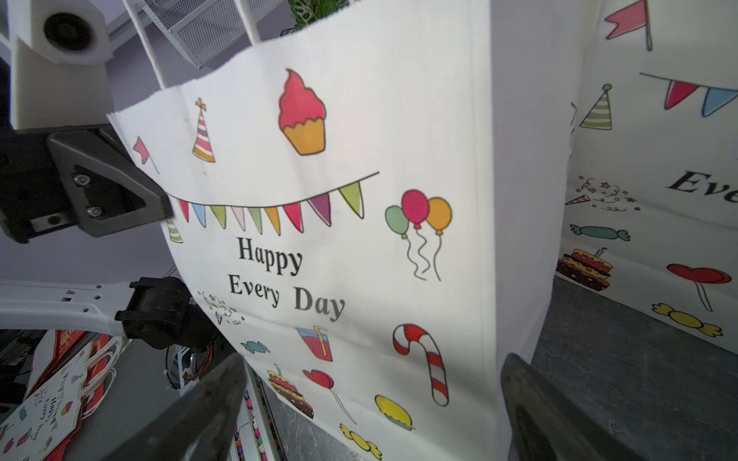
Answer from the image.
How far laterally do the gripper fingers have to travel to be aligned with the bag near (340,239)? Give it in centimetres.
1.3 cm left or so.
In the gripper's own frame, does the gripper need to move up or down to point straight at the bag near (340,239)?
Shift up.
